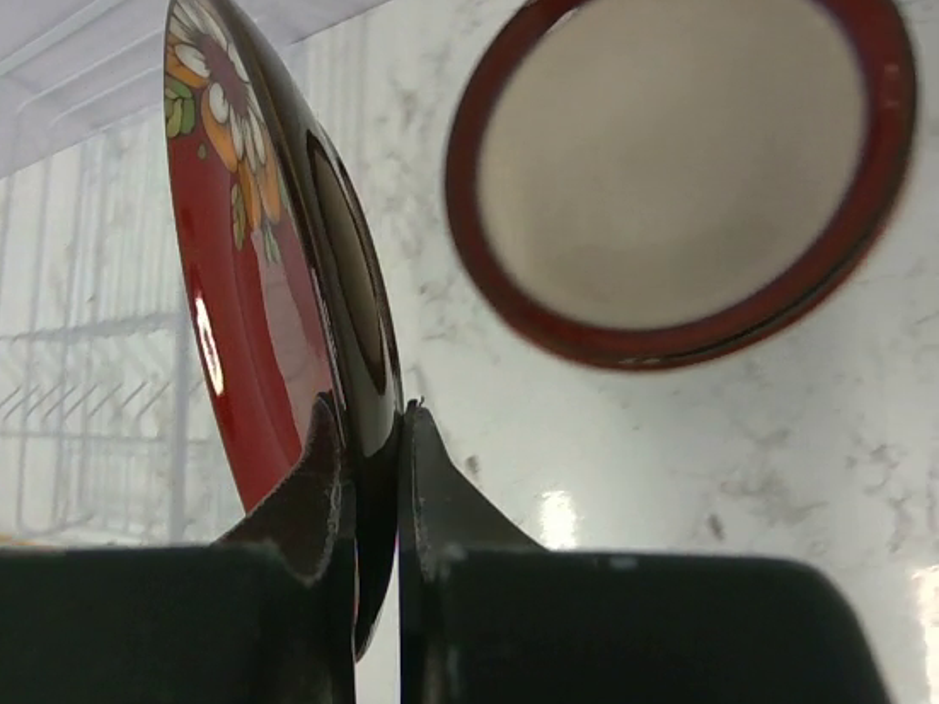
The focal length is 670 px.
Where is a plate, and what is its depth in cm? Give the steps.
Position in the image: (679, 147)
Edge pixels: (449, 145), (909, 145)
Apparent span = 909 - 449 = 460 px
Real span ≈ 20.1 cm
Depth = focal length · real span / apparent span = 670 · 20.1 / 460 = 29.3 cm
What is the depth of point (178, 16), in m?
0.165
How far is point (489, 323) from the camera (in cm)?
38.7
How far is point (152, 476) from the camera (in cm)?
54.7
